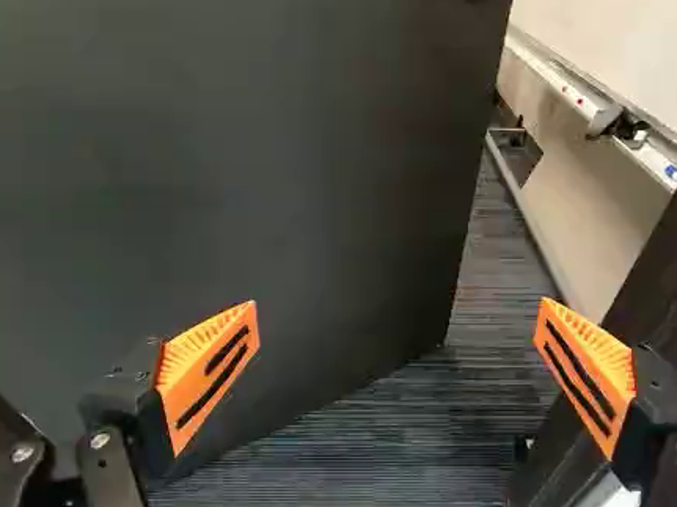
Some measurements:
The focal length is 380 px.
Input: please estimate depth for the whiteboard near column 627, row 7
a: 162.3 cm
b: 80.6 cm
c: 56.8 cm
d: 114.4 cm
Output: b
Input: Depth to the surface at column 258, row 473, please.
a: 252.3 cm
b: 155.1 cm
c: 95.4 cm
Output: c
Input: Please tell me the depth of the surface at column 332, row 364 as seen from the camera.
a: 207.9 cm
b: 97.1 cm
Output: b
Input: How far is the whiteboard near column 627, row 7 away from the surface at column 258, row 473?
a: 147.0 cm
b: 225.3 cm
Output: a
